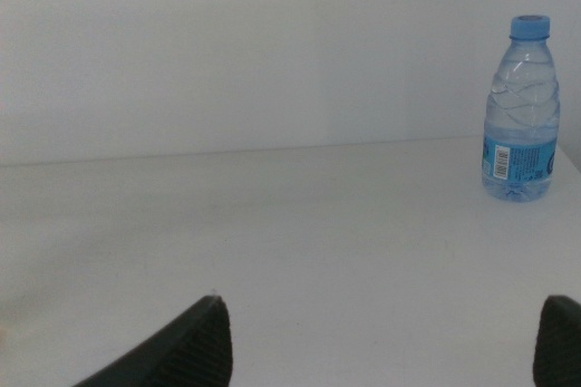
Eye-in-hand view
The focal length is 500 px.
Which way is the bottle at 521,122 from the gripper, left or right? right
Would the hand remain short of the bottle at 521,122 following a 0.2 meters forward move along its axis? yes
